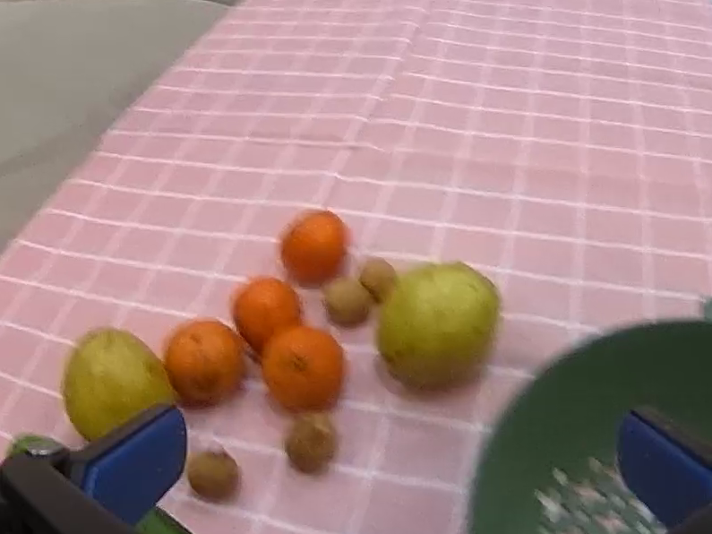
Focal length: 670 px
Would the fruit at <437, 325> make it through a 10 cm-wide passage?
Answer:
yes
